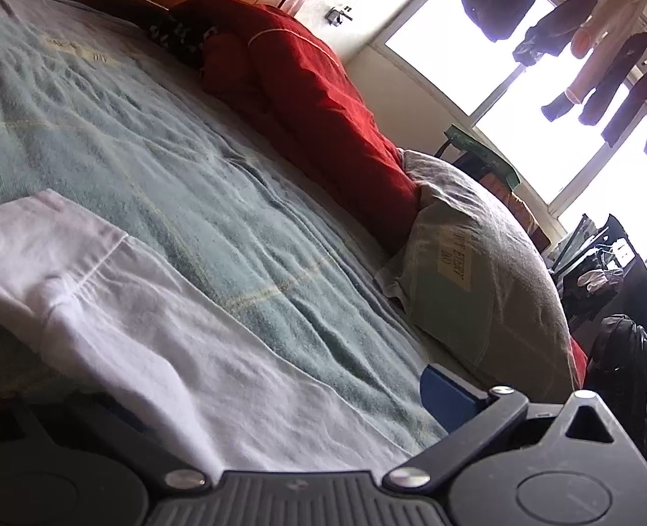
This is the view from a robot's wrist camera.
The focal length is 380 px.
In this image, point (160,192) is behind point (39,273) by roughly 0.134 m.
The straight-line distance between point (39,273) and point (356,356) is 0.224 m.
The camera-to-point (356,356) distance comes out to 0.282 m.
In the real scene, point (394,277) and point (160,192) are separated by 0.340 m, point to point.
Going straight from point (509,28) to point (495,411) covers 2.058 m.
